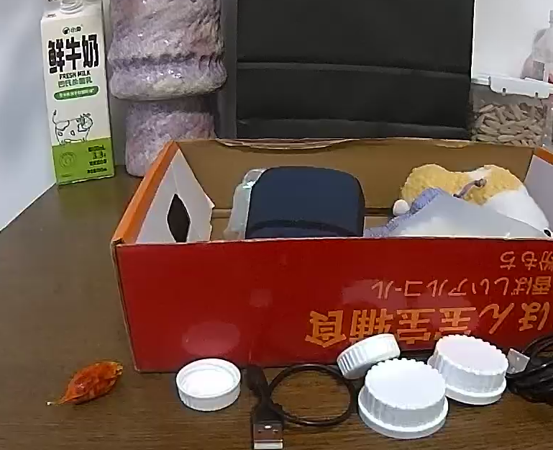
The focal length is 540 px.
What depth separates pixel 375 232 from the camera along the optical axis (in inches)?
15.12

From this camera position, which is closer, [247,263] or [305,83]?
[247,263]

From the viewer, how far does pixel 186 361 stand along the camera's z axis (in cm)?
25.6

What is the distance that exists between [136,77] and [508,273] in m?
0.44

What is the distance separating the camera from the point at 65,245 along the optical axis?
0.43 metres

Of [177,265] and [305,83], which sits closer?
[177,265]

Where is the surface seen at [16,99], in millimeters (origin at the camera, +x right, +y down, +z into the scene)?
(-357, -188, 674)

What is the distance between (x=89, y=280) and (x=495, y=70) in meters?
0.58

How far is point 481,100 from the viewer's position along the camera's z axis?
1.883 feet

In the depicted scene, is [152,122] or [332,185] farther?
[152,122]

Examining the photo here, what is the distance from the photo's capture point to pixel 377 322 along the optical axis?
253 millimetres

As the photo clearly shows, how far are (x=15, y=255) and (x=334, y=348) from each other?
0.30m

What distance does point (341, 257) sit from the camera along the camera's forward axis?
0.777 feet

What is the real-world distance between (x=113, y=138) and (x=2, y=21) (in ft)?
0.82

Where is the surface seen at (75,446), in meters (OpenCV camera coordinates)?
(-0.090, 0.093, 0.210)

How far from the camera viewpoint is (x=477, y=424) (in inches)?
8.59

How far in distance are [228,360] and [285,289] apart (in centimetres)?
4.8

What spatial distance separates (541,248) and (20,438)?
26.5cm

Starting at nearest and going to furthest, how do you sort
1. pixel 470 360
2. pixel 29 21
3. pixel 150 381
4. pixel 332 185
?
pixel 470 360
pixel 150 381
pixel 332 185
pixel 29 21

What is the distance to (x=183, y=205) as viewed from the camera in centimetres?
37.8

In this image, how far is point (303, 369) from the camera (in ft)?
0.85

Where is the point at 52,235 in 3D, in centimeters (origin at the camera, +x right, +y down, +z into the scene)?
(-20.0, 0.3, 45.5)

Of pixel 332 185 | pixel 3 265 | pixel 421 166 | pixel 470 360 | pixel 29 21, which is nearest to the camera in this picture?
pixel 470 360
